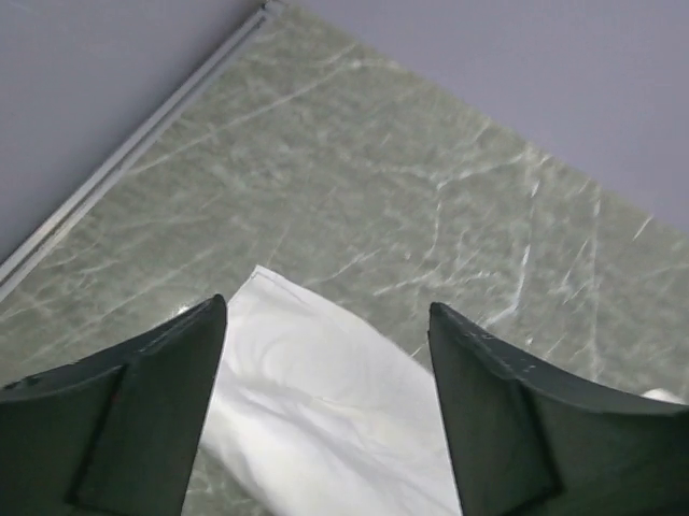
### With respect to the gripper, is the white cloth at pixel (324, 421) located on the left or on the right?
Hmm, left.

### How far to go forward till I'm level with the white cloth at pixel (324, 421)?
6.0 cm.

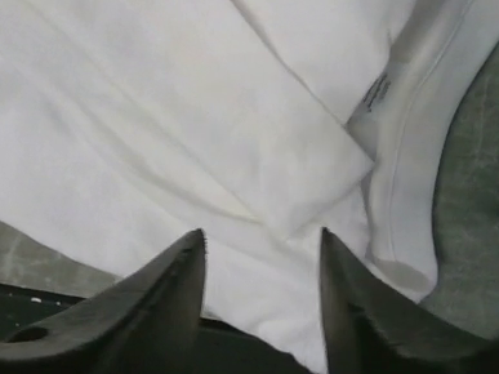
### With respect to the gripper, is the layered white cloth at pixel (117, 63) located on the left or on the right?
Hmm, left.

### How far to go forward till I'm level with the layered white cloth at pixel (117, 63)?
10.9 cm.

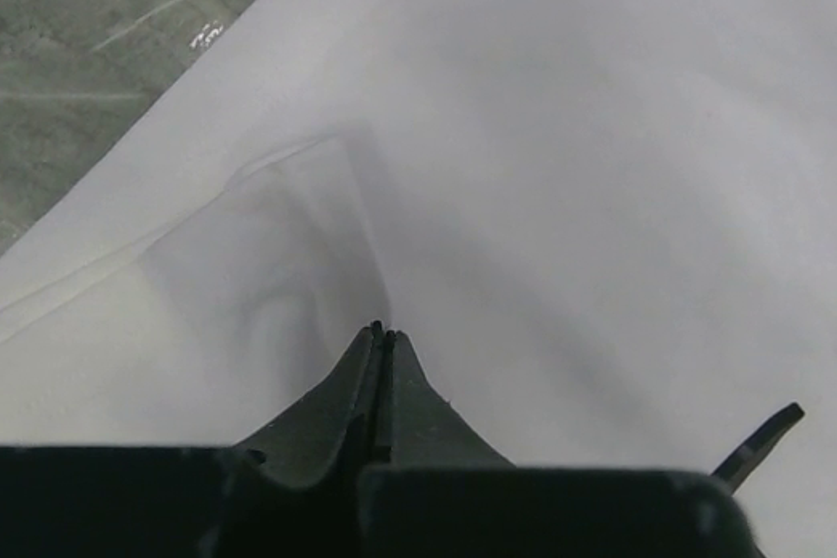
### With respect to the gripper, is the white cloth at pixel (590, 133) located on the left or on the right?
Hmm, right.

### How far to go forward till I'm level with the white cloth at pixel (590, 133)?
6.4 cm.

